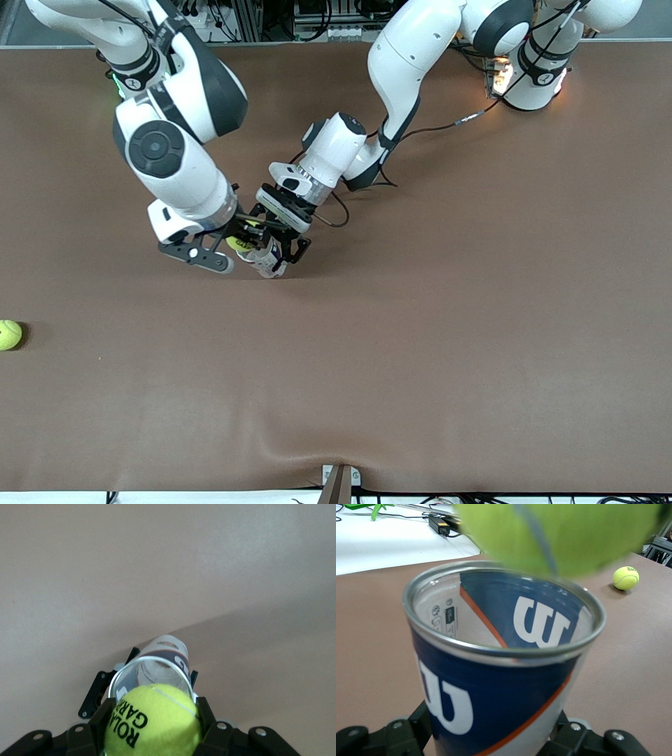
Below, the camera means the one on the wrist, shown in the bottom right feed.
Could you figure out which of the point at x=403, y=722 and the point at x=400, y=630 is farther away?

The point at x=400, y=630.

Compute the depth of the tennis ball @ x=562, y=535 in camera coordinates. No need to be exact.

10 centimeters.

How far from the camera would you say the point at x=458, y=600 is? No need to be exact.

14 centimeters.

